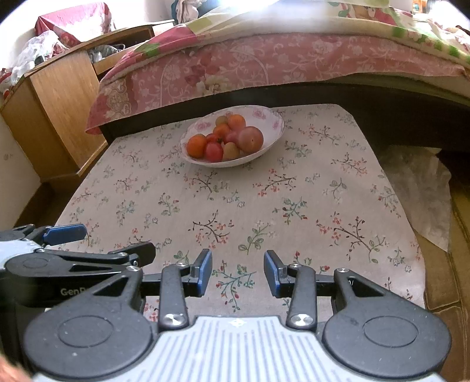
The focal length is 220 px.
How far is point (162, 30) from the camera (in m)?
1.178
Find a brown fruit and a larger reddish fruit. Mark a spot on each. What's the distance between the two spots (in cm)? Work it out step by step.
Brown fruit: pixel (250, 137), depth ≈ 31.4 cm
Larger reddish fruit: pixel (214, 151), depth ≈ 32.9 cm
Offset in the image plane ≈ 5.7 cm
Depth offset = 32.9 - 31.4 = 1.5 cm
Straight-line distance = sqrt(offset in the image plane^2 + depth offset^2) = sqrt(5.7^2 + 1.5^2) = 5.9 cm
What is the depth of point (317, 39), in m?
0.330
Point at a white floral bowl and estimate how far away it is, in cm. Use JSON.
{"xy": [260, 117], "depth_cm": 38.9}
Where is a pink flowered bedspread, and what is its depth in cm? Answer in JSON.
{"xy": [276, 58], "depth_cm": 36.8}
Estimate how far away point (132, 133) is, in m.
0.522
